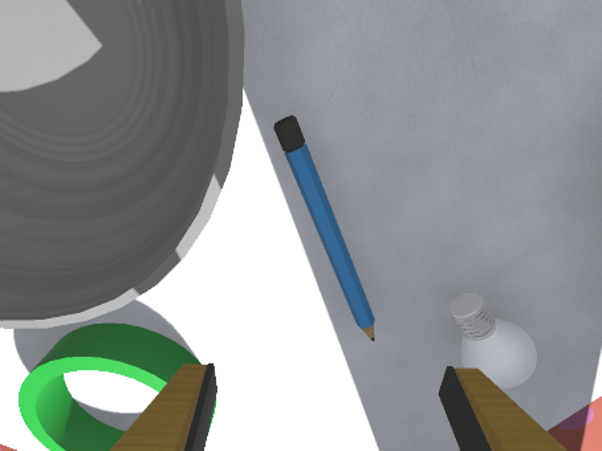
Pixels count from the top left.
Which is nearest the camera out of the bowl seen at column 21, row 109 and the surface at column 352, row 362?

bowl seen at column 21, row 109

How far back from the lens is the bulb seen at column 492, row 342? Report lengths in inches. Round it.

6

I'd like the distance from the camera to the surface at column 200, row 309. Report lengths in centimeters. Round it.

18

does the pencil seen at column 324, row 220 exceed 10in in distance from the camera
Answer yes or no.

no

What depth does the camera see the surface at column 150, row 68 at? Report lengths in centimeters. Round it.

13

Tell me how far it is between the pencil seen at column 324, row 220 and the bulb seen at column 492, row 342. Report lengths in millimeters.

82

